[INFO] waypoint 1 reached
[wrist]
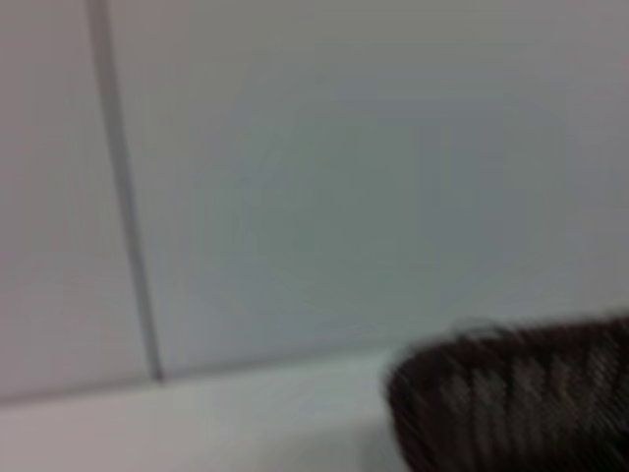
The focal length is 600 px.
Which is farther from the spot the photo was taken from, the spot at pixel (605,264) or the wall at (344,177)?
the spot at pixel (605,264)
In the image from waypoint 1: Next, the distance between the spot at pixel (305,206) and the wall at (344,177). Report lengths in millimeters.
approx. 36 millimetres
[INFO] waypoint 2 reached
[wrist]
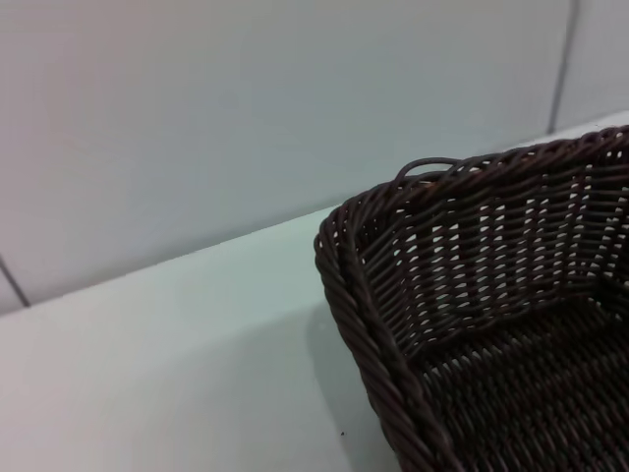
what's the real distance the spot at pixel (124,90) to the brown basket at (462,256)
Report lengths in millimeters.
approx. 206 millimetres
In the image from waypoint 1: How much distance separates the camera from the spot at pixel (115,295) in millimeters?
approx. 461 millimetres
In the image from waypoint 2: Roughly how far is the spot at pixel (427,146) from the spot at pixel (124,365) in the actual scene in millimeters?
approx. 267 millimetres
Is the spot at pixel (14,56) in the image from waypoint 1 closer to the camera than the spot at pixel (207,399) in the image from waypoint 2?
no
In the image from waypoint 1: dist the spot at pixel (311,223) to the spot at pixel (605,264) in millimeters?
approx. 266 millimetres
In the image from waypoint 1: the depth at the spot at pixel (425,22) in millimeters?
approx. 408 millimetres
